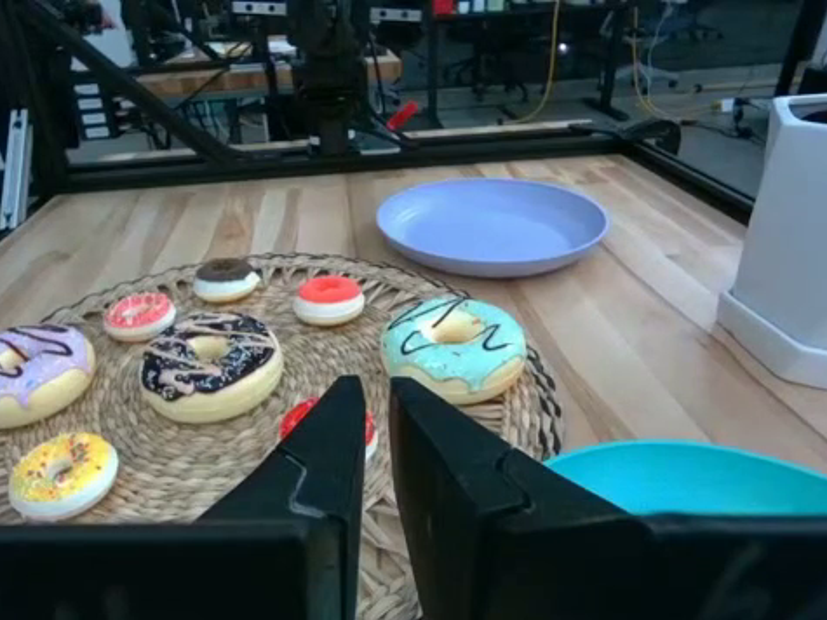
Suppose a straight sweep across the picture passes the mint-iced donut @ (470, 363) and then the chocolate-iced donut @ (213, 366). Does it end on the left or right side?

Left.

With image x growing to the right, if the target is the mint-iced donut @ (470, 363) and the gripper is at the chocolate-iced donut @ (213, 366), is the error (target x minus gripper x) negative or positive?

Positive.

